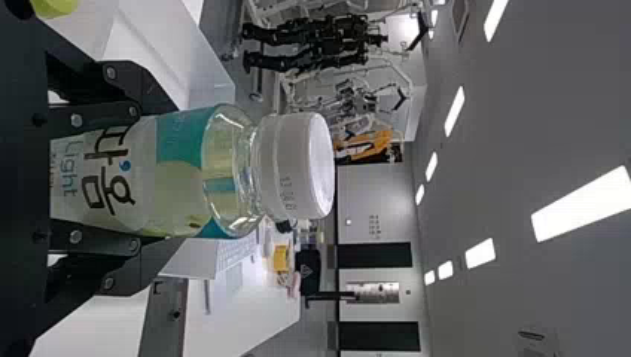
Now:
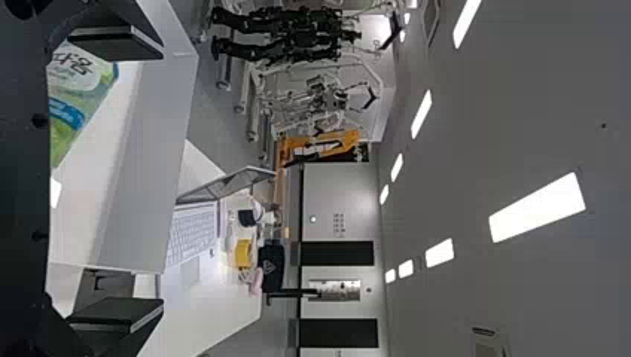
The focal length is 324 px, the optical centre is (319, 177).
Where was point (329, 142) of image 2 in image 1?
[361, 144]
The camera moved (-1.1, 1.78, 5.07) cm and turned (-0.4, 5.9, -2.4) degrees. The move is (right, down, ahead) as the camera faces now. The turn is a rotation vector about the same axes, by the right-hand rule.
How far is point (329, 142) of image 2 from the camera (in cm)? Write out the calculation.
Match in image 1: (361, 144)
Lens distortion: small
With the camera's turn undone = (361, 144) rotated by (0.4, -5.9, 2.4) degrees = (329, 143)
Shift in y = 143 - 142 = 1 px, too small to triangulate
Depth by eye ~ 526.3 cm
